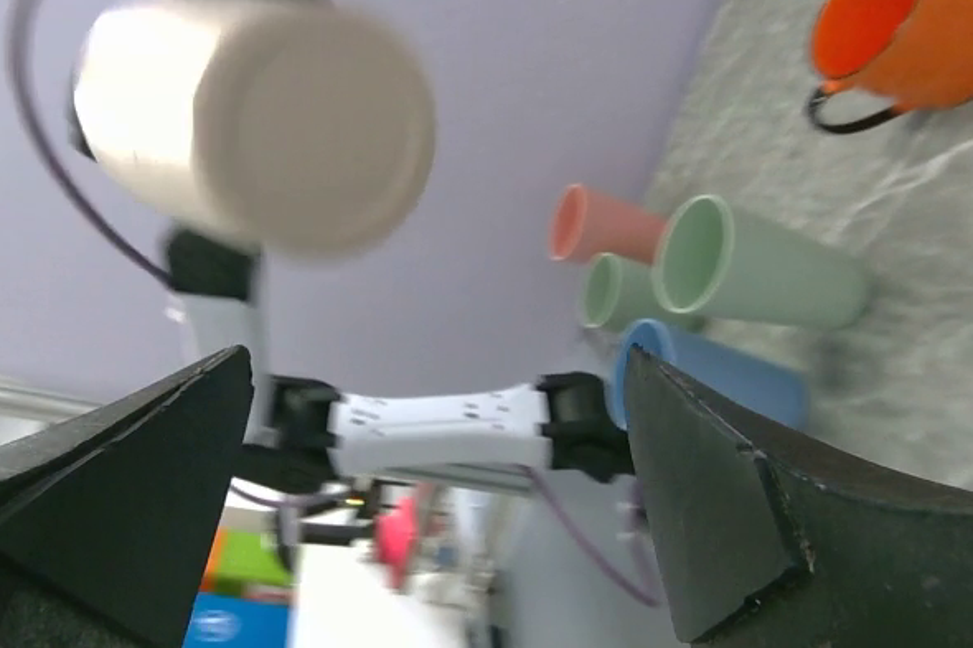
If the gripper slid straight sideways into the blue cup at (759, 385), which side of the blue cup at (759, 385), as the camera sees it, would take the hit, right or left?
Left
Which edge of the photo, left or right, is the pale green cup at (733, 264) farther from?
Left
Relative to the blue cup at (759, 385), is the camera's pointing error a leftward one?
Yes
